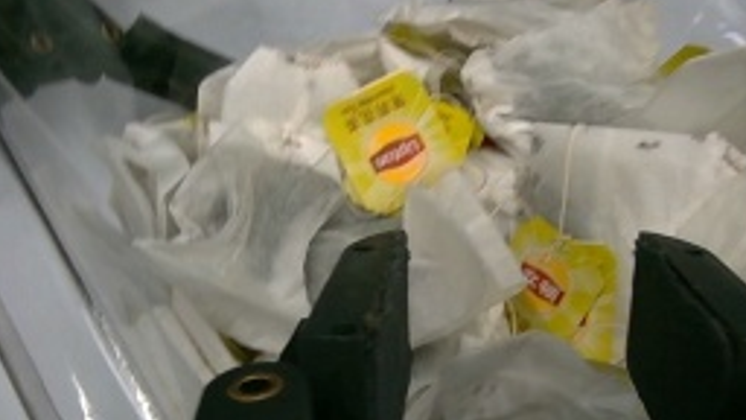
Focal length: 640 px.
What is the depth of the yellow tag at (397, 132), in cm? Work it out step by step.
Actual size ≈ 2.9 cm
Edges: (344, 171), (436, 105)
Apparent size = √((436 - 344)² + (171 - 105)²) = 113 px
Depth = focal length × actual size / apparent size = 640 × 2.9 / 113 = 16.4 cm
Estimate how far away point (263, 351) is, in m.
0.14
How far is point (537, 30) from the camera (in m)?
0.18
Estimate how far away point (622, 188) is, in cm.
15.1
